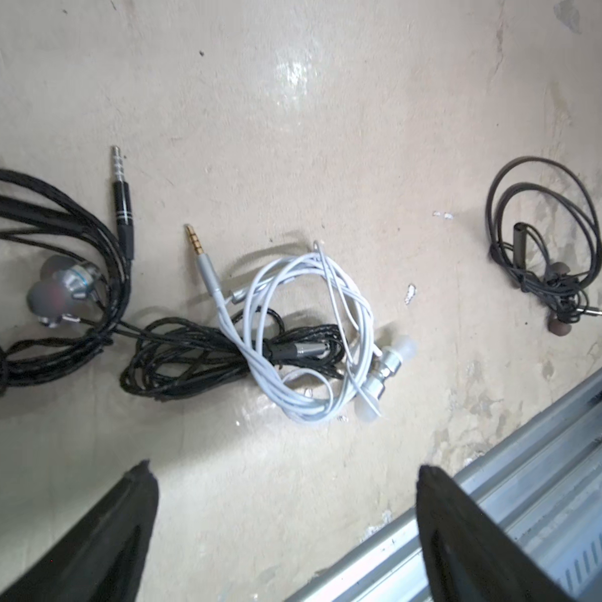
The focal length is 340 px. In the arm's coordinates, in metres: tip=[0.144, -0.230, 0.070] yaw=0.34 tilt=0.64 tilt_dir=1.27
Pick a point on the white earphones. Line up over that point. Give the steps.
White earphones: pixel (260, 369)
Spot straight below the gripper: (236, 418)
Offset right in the image ~ 0.003 m
Offset up in the image ~ 0.023 m
Image right, in the arm's axes = (cos(yaw), sin(yaw)) = (cos(0.34), sin(0.34)) = (0.943, 0.333)
Image up, in the arm's axes = (-sin(yaw), cos(yaw)) = (-0.333, 0.943)
Move = offset right * image right + offset up * image up = 0.003 * (0.943, 0.333) + 0.023 * (-0.333, 0.943) = (-0.005, 0.023) m
New position = tip + move = (0.144, -0.230) + (-0.005, 0.023) = (0.139, -0.207) m
Distance to move = sqrt((-0.005)**2 + 0.023**2) = 0.024 m
Lined up to begin with (within 0.02 m)? 0.024 >= 0.02, so no
